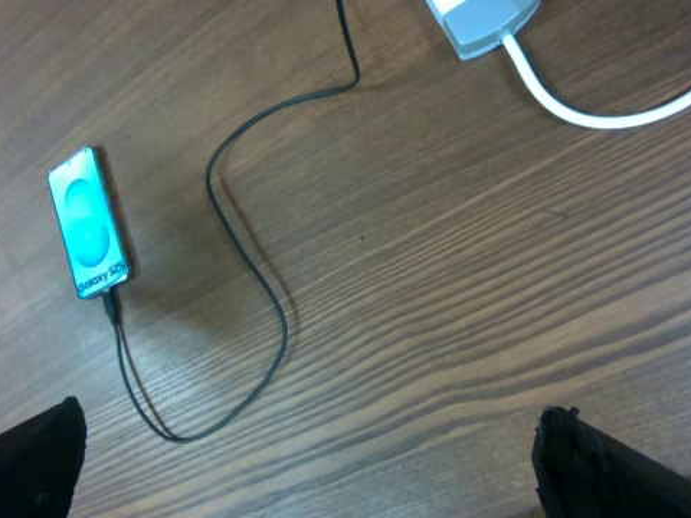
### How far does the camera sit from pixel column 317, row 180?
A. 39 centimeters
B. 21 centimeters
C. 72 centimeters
A. 39 centimeters

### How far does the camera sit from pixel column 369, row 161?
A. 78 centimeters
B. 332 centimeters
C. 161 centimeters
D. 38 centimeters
D. 38 centimeters

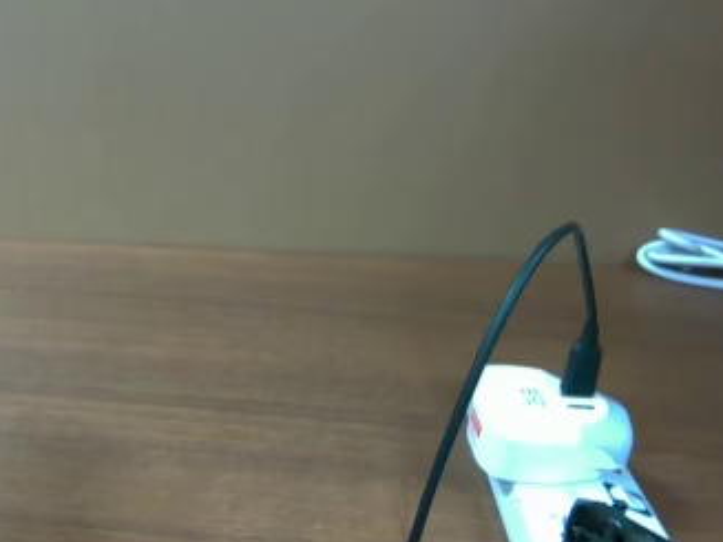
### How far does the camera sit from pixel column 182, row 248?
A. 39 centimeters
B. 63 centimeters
B. 63 centimeters

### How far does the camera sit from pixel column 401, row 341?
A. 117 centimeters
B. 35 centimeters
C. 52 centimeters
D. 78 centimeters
C. 52 centimeters

